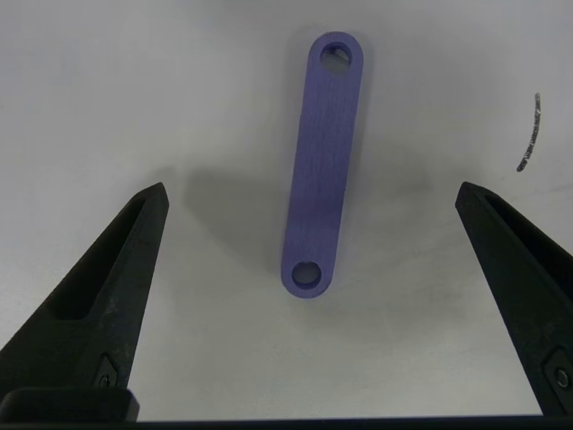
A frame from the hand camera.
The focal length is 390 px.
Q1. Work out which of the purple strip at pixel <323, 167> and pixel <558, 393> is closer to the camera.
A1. Pixel <558, 393>, I think.

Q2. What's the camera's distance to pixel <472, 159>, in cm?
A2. I'd estimate 14 centimetres.

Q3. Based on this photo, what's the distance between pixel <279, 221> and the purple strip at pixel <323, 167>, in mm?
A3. It comes to 26 millimetres.

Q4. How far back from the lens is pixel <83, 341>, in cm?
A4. It's about 7 centimetres away.

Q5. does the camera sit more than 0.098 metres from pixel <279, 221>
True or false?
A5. True.

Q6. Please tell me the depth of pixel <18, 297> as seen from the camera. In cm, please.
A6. 14 centimetres, roughly.

